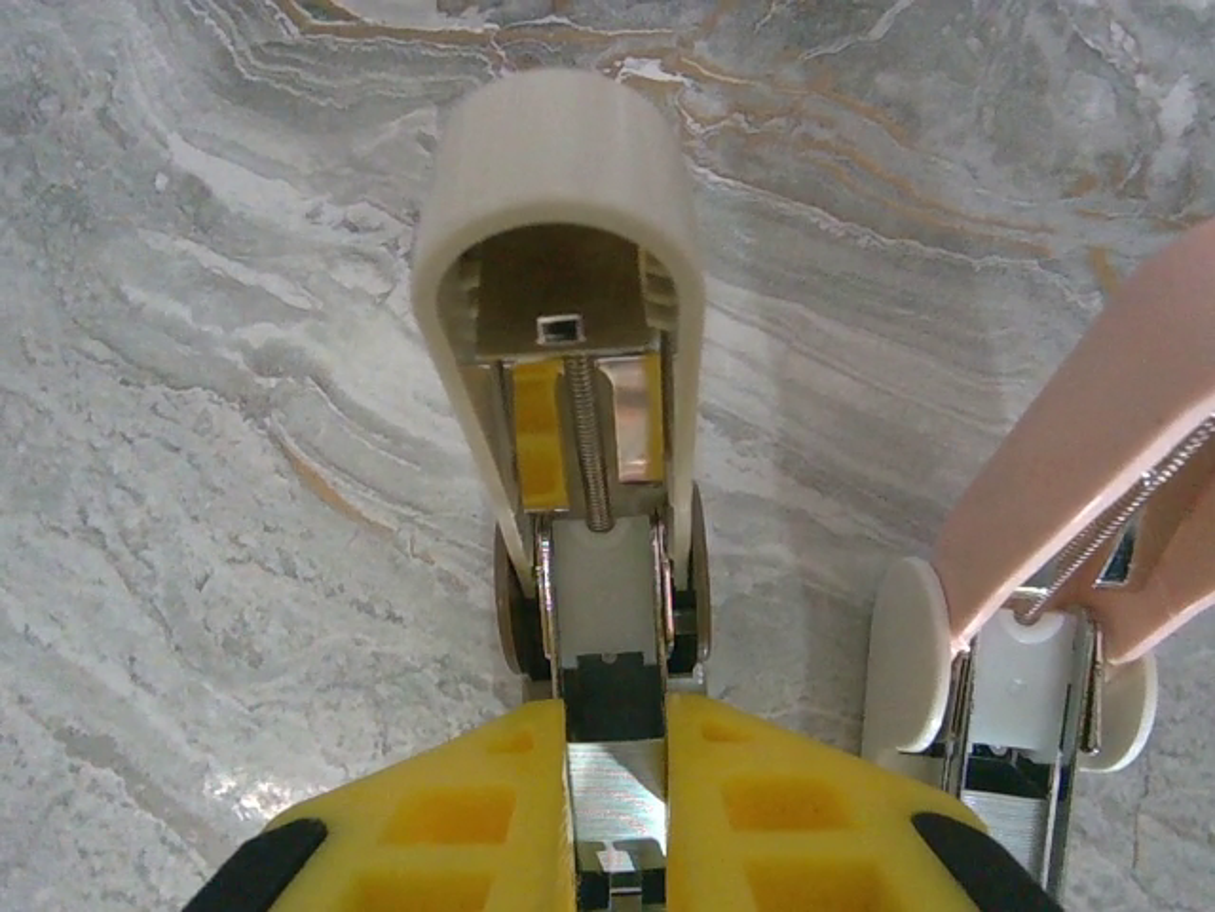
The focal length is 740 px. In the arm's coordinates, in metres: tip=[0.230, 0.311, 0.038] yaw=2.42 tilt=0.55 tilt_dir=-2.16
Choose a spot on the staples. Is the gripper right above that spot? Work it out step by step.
Staples: at (617, 804)
Going straight down, the gripper lands at: (619, 733)
Offset right in the picture ≈ -0.001 m
Offset up in the picture ≈ -0.009 m
Picture right, in the arm's axes = (cos(yaw), sin(yaw)) = (cos(2.42), sin(2.42)) = (-0.751, 0.661)
Picture up, in the arm's axes = (-sin(yaw), cos(yaw)) = (-0.661, -0.751)
Move = offset right * picture right + offset up * picture up = -0.001 * (-0.751, 0.661) + (-0.009) * (-0.661, -0.751) = (0.007, 0.006) m
New position = tip + move = (0.230, 0.311) + (0.007, 0.006) = (0.237, 0.317) m
Distance to move = sqrt(0.007^2 + 0.006^2) = 0.009 m
Lined up (within 0.02 m)? 0.009 < 0.02, so yes
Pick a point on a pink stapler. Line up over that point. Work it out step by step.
Pink stapler: at (1090, 437)
Going straight down, the gripper lands at: (619, 733)
Offset right in the picture ≈ 0.044 m
Offset up in the picture ≈ 0.033 m
Picture right, in the arm's axes = (cos(yaw), sin(yaw)) = (cos(2.42), sin(2.42)) = (-0.751, 0.661)
Picture up, in the arm's axes = (-sin(yaw), cos(yaw)) = (-0.661, -0.751)
Move = offset right * picture right + offset up * picture up = 0.044 * (-0.751, 0.661) + 0.033 * (-0.661, -0.751) = (-0.055, 0.004) m
New position = tip + move = (0.230, 0.311) + (-0.055, 0.004) = (0.175, 0.315) m
Distance to move = sqrt((-0.055)^2 + 0.004^2) = 0.055 m
Lined up before the move (within 0.02 m)? 0.055 >= 0.02, so no
